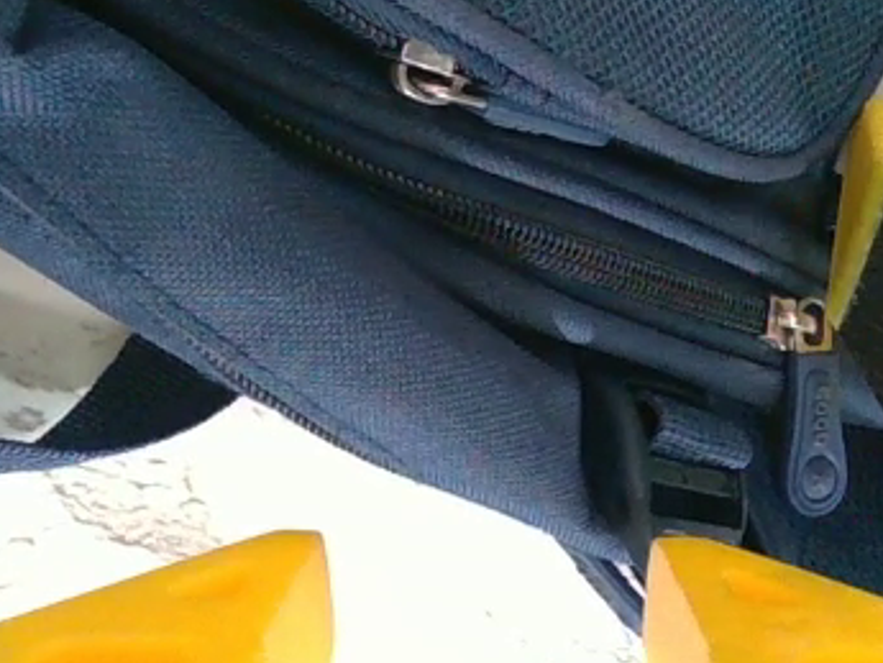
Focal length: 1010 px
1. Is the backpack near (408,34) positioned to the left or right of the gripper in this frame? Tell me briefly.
Left, that's it.
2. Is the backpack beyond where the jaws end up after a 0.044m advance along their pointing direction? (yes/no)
yes
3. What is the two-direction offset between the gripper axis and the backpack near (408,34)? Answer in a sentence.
Shift 0.012m left and 0.034m up.
